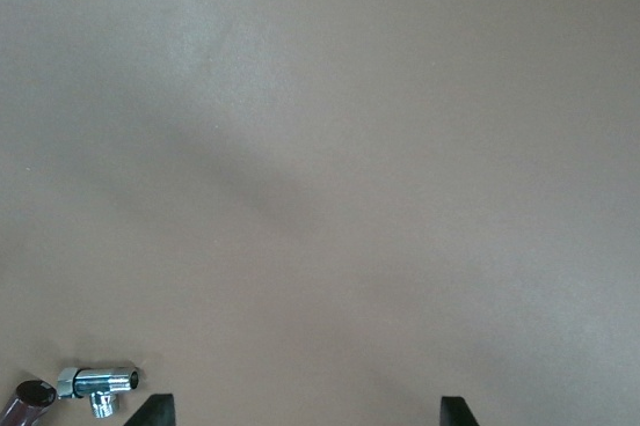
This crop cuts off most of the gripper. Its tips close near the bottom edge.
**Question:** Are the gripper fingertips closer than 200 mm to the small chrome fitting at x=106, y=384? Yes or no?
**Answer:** No

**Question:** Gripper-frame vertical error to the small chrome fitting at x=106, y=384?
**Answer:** 59 mm down

